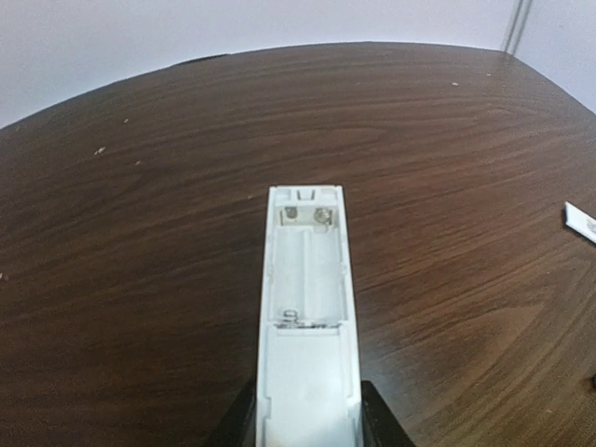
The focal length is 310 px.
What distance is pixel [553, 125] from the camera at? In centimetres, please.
~31.3 centimetres

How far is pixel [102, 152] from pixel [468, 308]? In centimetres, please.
~30.9 centimetres

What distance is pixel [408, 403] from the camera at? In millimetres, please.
~125 millimetres

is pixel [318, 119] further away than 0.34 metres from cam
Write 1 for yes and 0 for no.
0

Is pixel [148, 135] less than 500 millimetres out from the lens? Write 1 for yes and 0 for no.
1

